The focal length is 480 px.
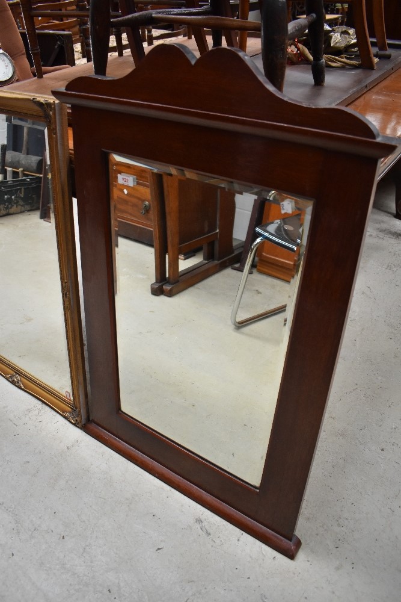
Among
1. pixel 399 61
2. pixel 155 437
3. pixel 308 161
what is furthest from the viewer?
pixel 399 61

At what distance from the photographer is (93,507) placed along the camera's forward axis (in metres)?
1.16

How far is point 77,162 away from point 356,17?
1.14m

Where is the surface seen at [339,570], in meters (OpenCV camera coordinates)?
(0.30, 0.59, 1.05)

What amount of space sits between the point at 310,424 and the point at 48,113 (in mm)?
809

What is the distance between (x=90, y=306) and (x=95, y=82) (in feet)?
1.66

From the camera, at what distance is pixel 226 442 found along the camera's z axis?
1.13 m

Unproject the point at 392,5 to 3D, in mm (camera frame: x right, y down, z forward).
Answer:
(1152, -1769, 2889)

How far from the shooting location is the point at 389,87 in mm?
1659

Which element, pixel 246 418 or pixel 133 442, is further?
pixel 133 442

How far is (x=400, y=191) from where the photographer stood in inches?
113

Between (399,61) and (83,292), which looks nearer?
(83,292)

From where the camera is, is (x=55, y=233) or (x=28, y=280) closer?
(x=55, y=233)

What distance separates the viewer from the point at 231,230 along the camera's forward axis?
1.03 m

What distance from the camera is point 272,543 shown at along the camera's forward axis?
108 cm

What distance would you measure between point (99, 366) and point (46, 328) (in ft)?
0.99

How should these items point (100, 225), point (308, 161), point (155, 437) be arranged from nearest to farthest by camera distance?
point (308, 161)
point (100, 225)
point (155, 437)

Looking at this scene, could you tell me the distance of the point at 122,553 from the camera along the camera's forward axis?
1.06m

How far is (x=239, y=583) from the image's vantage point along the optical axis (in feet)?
3.33

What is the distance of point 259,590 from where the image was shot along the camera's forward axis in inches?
39.6

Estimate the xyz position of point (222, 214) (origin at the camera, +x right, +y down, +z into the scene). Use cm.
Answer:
(4, -18, 100)

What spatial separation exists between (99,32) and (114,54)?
203cm

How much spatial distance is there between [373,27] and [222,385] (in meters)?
2.99
